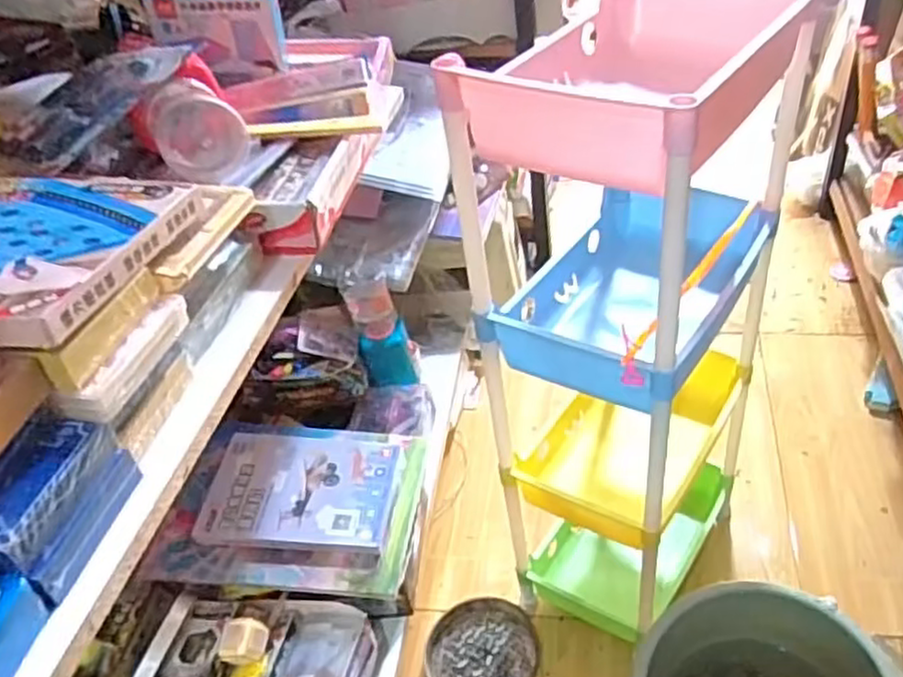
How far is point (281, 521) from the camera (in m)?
0.882
